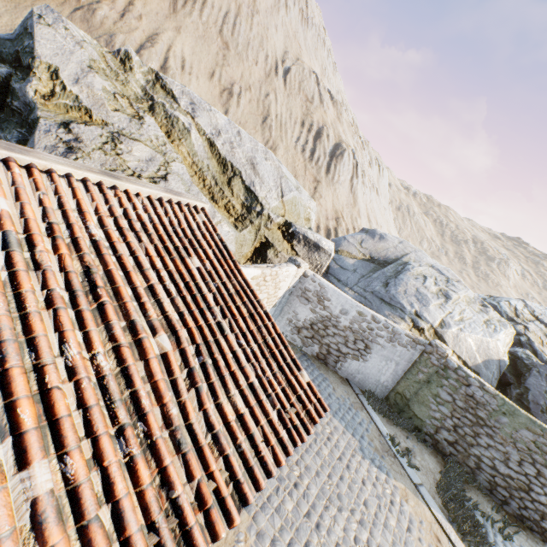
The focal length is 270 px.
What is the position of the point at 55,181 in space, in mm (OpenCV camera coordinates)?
(-2561, -1077, 3207)

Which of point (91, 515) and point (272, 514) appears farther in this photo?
point (272, 514)

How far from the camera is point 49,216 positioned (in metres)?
2.86

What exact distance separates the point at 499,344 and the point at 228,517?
1382cm

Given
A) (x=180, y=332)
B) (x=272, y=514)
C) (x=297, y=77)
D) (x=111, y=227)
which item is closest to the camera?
(x=180, y=332)

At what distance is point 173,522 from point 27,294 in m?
2.11

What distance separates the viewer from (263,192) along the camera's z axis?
11.9 meters

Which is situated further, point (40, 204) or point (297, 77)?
point (297, 77)

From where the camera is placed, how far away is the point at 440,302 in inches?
481

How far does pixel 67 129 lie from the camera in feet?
26.6

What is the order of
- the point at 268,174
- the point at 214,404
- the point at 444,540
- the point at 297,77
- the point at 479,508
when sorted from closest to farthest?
the point at 214,404, the point at 444,540, the point at 479,508, the point at 268,174, the point at 297,77

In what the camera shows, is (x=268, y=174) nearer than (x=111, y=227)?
No

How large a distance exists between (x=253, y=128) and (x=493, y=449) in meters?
33.6

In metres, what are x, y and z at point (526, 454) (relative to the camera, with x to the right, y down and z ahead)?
(7.80, 5.58, 8.45)

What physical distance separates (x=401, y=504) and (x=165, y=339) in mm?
8024

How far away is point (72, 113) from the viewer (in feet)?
29.2

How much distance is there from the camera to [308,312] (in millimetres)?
11227

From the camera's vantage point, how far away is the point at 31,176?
305cm

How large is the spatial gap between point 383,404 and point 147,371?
10260 mm

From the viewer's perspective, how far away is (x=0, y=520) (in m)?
1.49

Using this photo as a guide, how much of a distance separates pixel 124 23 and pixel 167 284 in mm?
36168

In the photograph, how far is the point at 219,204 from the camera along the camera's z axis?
448 inches

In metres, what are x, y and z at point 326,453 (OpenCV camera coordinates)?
(1.44, 4.85, 7.37)
